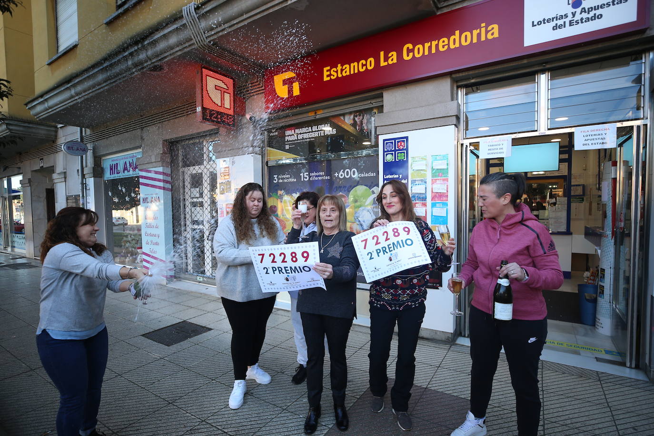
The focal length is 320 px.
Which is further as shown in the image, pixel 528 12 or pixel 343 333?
pixel 528 12

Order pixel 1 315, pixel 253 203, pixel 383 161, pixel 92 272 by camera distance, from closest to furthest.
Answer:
pixel 92 272 < pixel 253 203 < pixel 383 161 < pixel 1 315

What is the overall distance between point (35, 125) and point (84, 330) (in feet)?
41.2

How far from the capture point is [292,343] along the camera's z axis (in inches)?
173

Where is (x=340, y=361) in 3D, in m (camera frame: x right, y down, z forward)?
(0.11, 1.18, 2.63)

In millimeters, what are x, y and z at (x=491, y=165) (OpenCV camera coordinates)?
(3144, -1003, 6070)

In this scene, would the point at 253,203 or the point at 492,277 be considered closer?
the point at 492,277

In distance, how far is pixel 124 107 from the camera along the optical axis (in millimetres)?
7844

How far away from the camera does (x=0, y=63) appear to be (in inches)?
434

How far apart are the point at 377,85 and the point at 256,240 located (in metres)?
3.03

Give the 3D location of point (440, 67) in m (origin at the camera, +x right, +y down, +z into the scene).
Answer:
(1.49, -1.97, 4.19)

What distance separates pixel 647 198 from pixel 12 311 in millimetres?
10059

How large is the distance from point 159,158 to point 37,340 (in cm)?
646

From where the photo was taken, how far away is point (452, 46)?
4.09m

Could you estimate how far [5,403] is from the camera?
123 inches

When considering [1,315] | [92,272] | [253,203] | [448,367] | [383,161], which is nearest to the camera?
[92,272]

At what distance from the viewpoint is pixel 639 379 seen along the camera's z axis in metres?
3.35

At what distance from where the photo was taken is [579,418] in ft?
9.16

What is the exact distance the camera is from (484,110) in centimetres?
435

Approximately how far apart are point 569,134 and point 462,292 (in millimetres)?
4696

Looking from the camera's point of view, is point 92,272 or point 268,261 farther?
point 268,261

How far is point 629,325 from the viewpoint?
360 centimetres

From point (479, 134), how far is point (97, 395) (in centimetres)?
496
